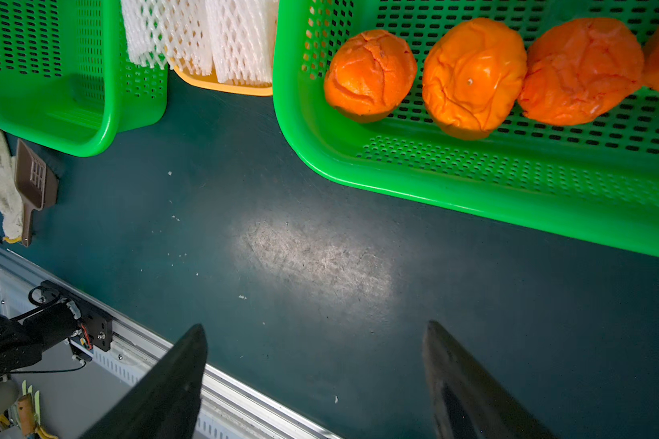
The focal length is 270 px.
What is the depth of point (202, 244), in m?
0.38
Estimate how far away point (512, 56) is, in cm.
17.1
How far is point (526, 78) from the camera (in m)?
0.18
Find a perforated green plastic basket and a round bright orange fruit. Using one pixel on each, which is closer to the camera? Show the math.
Perforated green plastic basket: at (597, 182), depth: about 18.2 cm
Round bright orange fruit: at (586, 57), depth: about 16.0 cm
Compare the depths: 16.0 < 18.2
Answer: round bright orange fruit
